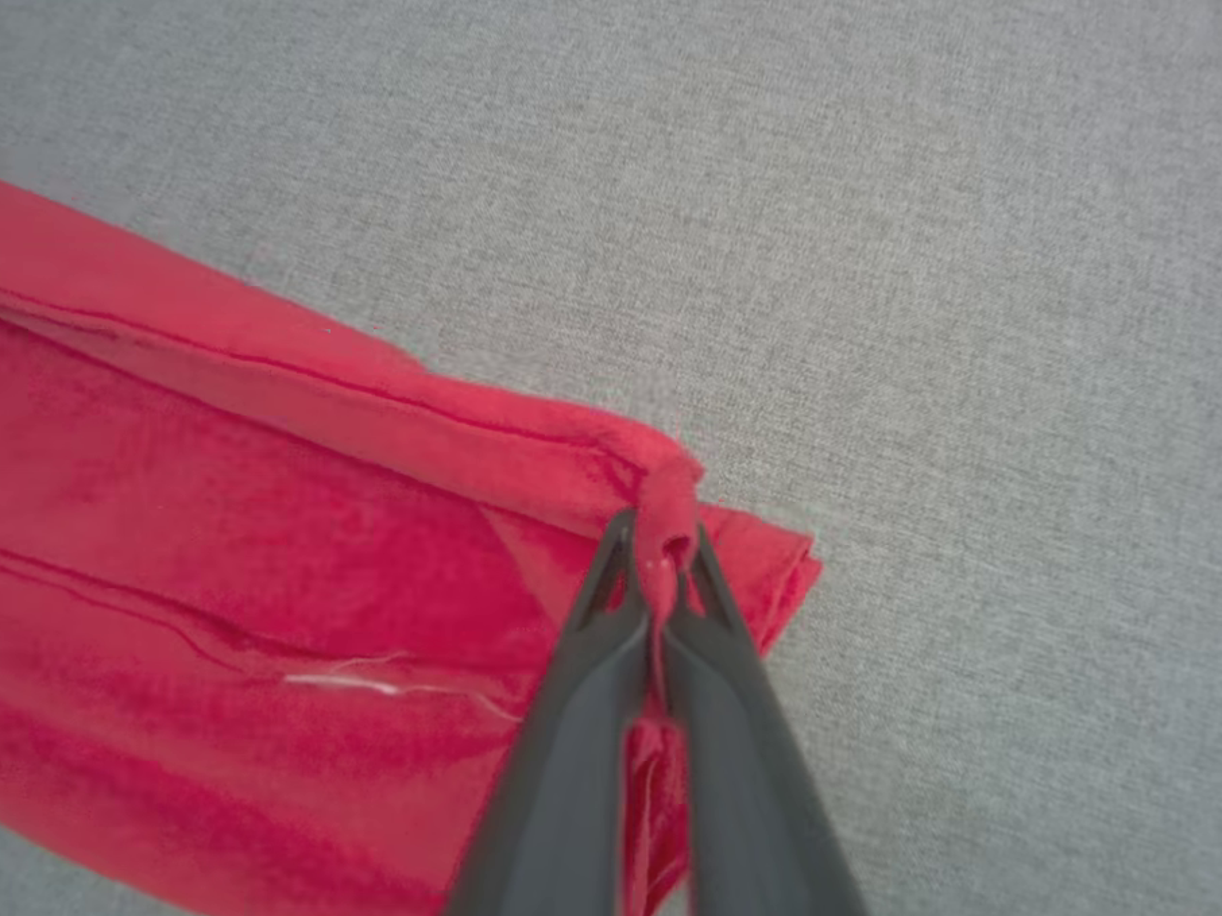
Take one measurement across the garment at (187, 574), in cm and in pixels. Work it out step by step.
Actual size ≈ 14.8 cm
Edges: (70, 855), (299, 308)
Size in pixels = √((299 - 70)² + (855 - 308)²) = 593 px
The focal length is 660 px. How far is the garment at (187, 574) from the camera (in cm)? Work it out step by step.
Depth = focal length × actual size / size in pixels = 660 × 14.8 / 593 = 16.5 cm
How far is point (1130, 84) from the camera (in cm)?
19.5
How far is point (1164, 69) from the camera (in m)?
0.197
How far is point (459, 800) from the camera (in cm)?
15.1
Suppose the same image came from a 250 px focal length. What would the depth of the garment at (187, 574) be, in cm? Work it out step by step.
Depth = focal length × actual size / size in pixels = 250 × 14.8 / 593 = 6.2 cm
